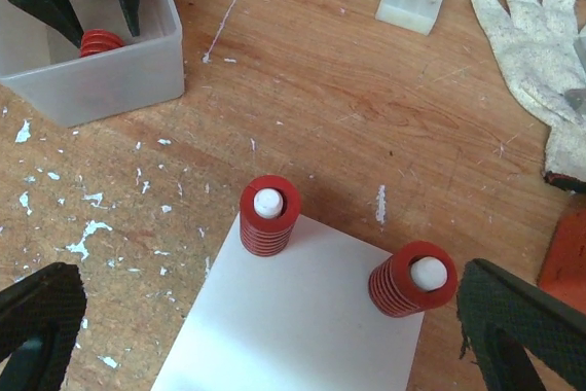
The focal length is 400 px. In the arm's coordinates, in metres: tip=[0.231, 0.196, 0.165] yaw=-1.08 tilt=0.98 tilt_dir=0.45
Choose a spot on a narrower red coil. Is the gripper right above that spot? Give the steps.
Narrower red coil: at (395, 293)
Going straight down, the gripper lands at: (259, 325)
Gap right in the picture: about 0.064 m
Gap up in the picture: about 0.011 m
Picture right, in the arm's axes = (cos(yaw), sin(yaw)) = (cos(-1.08), sin(-1.08)) = (0.471, -0.882)
Picture up, in the arm's axes = (-sin(yaw), cos(yaw)) = (0.882, 0.471)
Move = gap right * picture right + gap up * picture up = 0.064 * (0.471, -0.882) + 0.011 * (0.882, 0.471) = (0.040, -0.051) m
New position = tip + move = (0.231, 0.196) + (0.040, -0.051) = (0.271, 0.145) m
Distance to move = sqrt(0.040^2 + (-0.051)^2) = 0.065 m
Lined up (within 0.02 m)? 0.065 >= 0.02, so no
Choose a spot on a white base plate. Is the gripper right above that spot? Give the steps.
White base plate: at (289, 321)
Going straight down, the gripper lands at: (259, 325)
Gap right in the picture: about 0.017 m
Gap up in the picture: about 0.002 m
Picture right, in the arm's axes = (cos(yaw), sin(yaw)) = (cos(-1.08), sin(-1.08)) = (0.471, -0.882)
Picture up, in the arm's axes = (-sin(yaw), cos(yaw)) = (0.882, 0.471)
Move = gap right * picture right + gap up * picture up = 0.017 * (0.471, -0.882) + 0.002 * (0.882, 0.471) = (0.010, -0.014) m
New position = tip + move = (0.231, 0.196) + (0.010, -0.014) = (0.241, 0.182) m
Distance to move = sqrt(0.010^2 + (-0.014)^2) = 0.017 m
Lined up (within 0.02 m)? 0.017 < 0.02, so yes
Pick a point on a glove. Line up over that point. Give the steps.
Glove: at (532, 40)
Going straight down, the gripper lands at: (259, 325)
Gap right in the picture: about 0.226 m
Gap up in the picture: about 0.218 m
Picture right, in the arm's axes = (cos(yaw), sin(yaw)) = (cos(-1.08), sin(-1.08)) = (0.471, -0.882)
Picture up, in the arm's axes = (-sin(yaw), cos(yaw)) = (0.882, 0.471)
Move = gap right * picture right + gap up * picture up = 0.226 * (0.471, -0.882) + 0.218 * (0.882, 0.471) = (0.299, -0.097) m
New position = tip + move = (0.231, 0.196) + (0.299, -0.097) = (0.530, 0.099) m
Distance to move = sqrt(0.299^2 + (-0.097)^2) = 0.314 m
Lined up before the move (within 0.02 m)? 0.314 >= 0.02, so no
